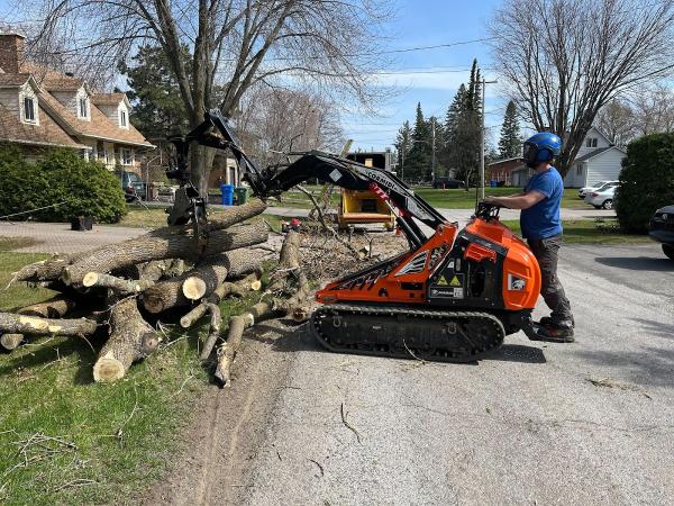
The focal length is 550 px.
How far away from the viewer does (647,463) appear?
364cm

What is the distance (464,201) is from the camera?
43000 mm

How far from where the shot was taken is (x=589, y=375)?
17.1ft

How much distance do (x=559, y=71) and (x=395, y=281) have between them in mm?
23890

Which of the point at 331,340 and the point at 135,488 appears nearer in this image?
the point at 135,488

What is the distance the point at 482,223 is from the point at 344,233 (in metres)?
11.0

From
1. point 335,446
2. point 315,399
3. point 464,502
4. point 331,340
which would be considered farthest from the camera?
point 331,340

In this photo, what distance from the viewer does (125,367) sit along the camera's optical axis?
196 inches

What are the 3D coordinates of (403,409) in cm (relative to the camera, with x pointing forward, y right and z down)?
(444, 54, 126)

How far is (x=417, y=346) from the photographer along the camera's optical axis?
553 centimetres

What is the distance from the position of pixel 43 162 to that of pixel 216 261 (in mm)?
16041

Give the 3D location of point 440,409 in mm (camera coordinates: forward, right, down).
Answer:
(4445, 839, 1266)

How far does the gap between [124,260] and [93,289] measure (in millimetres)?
657

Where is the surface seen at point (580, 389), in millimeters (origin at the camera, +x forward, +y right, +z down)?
(4863, 2149, 1206)

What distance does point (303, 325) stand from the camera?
22.3 ft

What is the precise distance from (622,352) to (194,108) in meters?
18.0

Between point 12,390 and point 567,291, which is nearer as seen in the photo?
point 12,390

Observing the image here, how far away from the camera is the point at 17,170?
769 inches

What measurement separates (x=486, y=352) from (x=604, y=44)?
23057 mm

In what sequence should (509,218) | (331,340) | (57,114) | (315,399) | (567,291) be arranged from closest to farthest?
(315,399) → (331,340) → (567,291) → (509,218) → (57,114)

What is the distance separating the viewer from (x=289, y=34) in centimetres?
1958

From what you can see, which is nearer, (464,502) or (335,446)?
(464,502)

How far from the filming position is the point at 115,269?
245 inches
